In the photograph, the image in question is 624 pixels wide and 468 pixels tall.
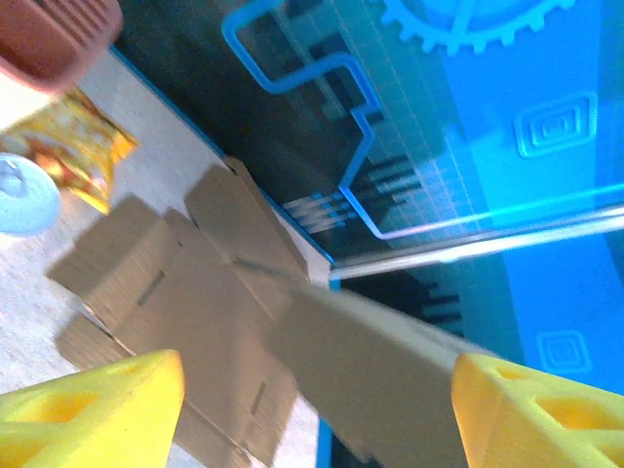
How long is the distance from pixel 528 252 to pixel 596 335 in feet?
0.686

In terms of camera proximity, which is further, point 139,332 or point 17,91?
point 139,332

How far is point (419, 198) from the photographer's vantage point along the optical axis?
799 mm

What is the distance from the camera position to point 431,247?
930mm

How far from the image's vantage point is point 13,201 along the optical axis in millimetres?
336

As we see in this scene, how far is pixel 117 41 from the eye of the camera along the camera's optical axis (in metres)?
0.552

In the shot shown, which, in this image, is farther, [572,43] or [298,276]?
[298,276]

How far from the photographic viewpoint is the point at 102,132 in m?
0.451

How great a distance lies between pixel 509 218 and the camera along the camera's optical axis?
0.827 meters

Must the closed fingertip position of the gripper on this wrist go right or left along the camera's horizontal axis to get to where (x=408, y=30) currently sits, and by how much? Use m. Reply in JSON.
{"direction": "right", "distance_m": 0.129}

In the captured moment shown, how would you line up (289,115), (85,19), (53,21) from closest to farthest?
(53,21)
(85,19)
(289,115)

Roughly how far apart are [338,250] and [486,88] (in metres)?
0.540

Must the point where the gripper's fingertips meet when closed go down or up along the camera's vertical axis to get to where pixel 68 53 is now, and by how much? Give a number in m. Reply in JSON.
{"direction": "up", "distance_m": 0.159}

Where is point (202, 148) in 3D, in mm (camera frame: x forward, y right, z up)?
(662, -191, 148)

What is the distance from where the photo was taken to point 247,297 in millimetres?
678

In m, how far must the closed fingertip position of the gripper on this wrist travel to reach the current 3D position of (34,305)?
0.413

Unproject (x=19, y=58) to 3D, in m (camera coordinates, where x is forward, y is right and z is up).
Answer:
(0.238, -0.185, 0.111)

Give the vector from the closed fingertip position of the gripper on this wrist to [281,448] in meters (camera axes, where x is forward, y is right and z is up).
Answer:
(0.581, -0.056, -0.350)

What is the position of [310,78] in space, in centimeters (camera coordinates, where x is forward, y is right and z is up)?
(58.2, -0.2, 23.9)

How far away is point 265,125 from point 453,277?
0.556 meters

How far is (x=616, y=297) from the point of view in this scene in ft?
2.325

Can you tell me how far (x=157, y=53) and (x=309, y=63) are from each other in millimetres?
229

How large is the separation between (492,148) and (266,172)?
42.6 centimetres

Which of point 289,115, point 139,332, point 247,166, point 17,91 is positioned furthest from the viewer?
point 247,166

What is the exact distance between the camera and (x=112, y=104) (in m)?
0.519

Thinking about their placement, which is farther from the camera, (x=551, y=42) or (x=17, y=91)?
(x=551, y=42)

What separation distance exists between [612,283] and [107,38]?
2.921 ft
